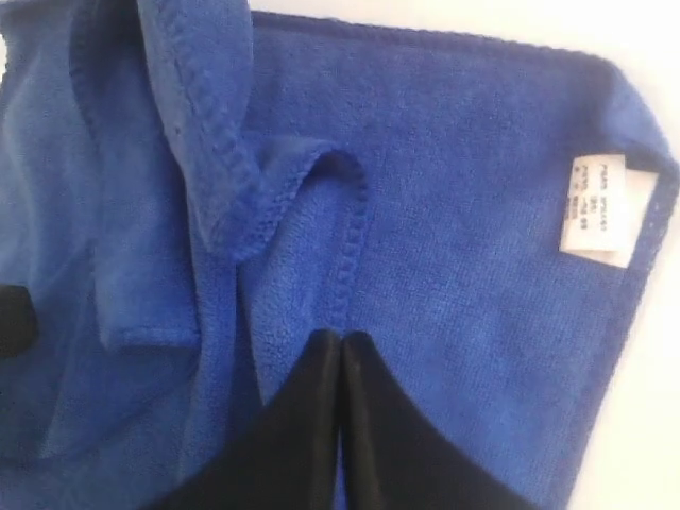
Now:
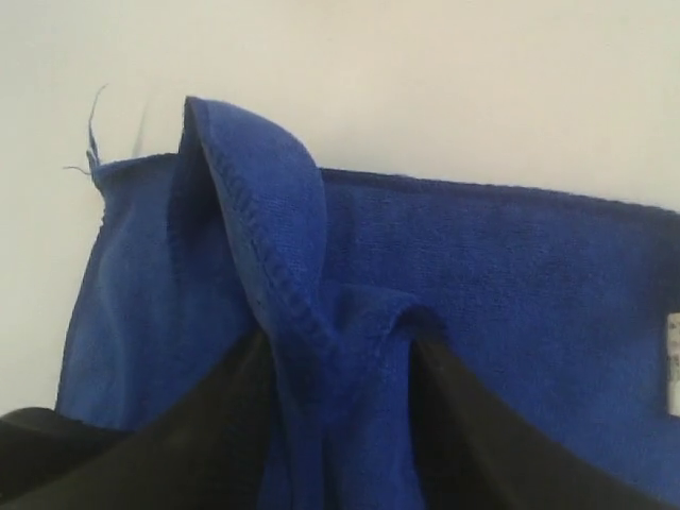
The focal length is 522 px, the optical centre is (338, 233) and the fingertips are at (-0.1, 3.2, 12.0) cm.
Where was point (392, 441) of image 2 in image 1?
[306, 282]
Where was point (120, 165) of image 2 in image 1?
[22, 2]
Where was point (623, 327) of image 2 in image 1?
[532, 172]
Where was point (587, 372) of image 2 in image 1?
[492, 214]
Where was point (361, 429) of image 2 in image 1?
[276, 271]
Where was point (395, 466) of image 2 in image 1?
[306, 303]
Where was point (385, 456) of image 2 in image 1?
[298, 296]
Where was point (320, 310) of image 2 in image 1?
[243, 145]
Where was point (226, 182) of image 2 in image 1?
out of view
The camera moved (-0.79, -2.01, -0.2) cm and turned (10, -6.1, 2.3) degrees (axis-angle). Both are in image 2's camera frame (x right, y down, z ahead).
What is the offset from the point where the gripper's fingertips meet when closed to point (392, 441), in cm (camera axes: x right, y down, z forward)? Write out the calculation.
Match in image 1: (306, 282)
Lens distortion: small
Corrected for the turn = (306, 282) rotated by (-10, 6.1, -2.3) degrees = (366, 377)
Shift in y = 377 − 441 = -64 px
Pixels from centre = 377 − 233 = 144 px
Depth = (focal length × move down − pixels from centre × move ahead) / shift = (522 × (-2.01) − 144 × (-0.2)) / (-64) = (-1049.22 − (-28.8)) / (-64) = -1020.42 / (-64) = 15.9 cm
Right of the camera = (x − centre x) × depth / focal length = (392 − 338) × 15.9 / 522 = 1.6 cm
Down from the camera = (y − centre y) × depth / focal length = (441 − 233) × 15.9 / 522 = 6.3 cm
From the fingertips = (right, down, depth) − fingertips = (1.6, 6.3, 15.9) − (-0.1, 3.2, 12.0) = (1.7, 3.1, 3.9) cm
If I closed now, would that point be between the fingertips? no
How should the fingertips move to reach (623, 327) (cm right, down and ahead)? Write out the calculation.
Match in image 1: (532, 172)
Lens distortion: small
Corrected for the turn = (532, 172) rotated by (-10, 6.1, -2.3) degrees = (596, 254)
Shift in y = 254 − 327 = -73 px
Pixels from centre = 254 − 233 = 21 px
Depth = (focal length × move down − pixels from centre × move ahead) / shift = (522 × (-2.01) − 21 × (-0.2)) / (-73) = (-1049.22 − (-4.2)) / (-73) = -1045.02 / (-73) = 14.3 cm
Right of the camera ≈ 7.6 cm
Down from the camera ≈ 2.6 cm
From the fingertips = (right, down, depth) − fingertips = (7.6, 2.6, 14.3) − (-0.1, 3.2, 12.0) = (7.7, -0.6, 2.3) cm
If I closed now, would that point be between the fingertips? no
